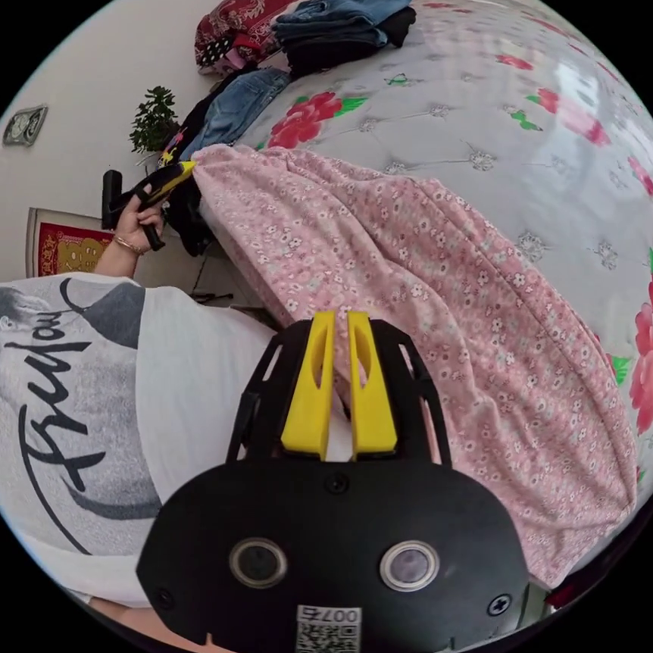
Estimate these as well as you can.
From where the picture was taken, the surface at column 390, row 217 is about 19.8 centimetres away.
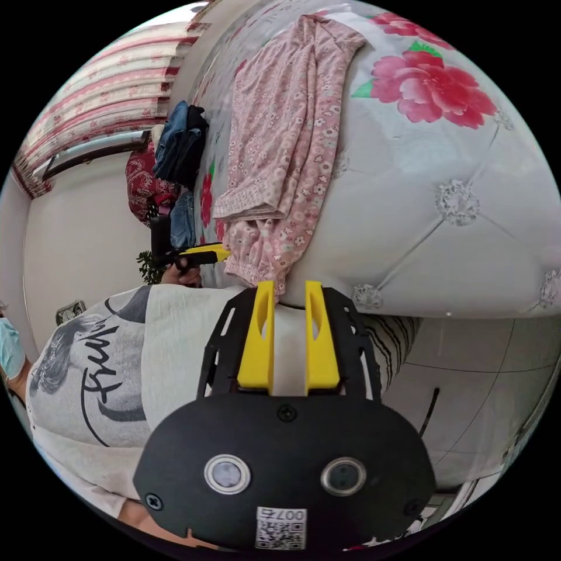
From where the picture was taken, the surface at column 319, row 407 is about 4.5 centimetres away.
